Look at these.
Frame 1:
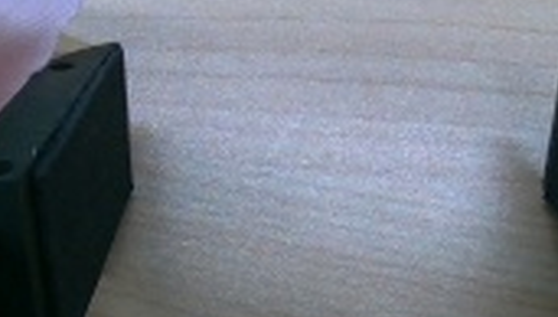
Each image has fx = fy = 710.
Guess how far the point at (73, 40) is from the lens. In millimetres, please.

117

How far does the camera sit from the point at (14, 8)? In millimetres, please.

83

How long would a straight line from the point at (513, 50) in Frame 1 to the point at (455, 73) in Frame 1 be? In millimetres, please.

11

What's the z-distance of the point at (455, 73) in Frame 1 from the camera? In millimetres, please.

114

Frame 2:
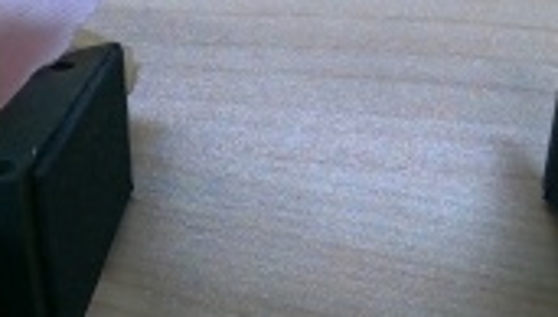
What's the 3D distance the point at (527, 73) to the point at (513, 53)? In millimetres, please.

4

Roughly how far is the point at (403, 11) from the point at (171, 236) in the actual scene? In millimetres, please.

53

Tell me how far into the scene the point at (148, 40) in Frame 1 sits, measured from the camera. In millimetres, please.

117

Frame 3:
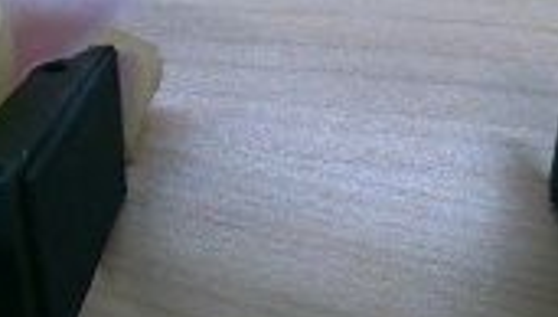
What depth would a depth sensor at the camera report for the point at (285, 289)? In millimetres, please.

102

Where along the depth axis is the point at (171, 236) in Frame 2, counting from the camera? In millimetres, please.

105

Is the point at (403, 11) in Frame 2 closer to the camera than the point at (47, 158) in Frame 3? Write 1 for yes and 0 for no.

0

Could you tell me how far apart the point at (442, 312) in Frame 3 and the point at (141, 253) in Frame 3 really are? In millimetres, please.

43

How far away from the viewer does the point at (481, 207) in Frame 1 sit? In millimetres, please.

106

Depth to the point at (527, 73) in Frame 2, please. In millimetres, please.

114

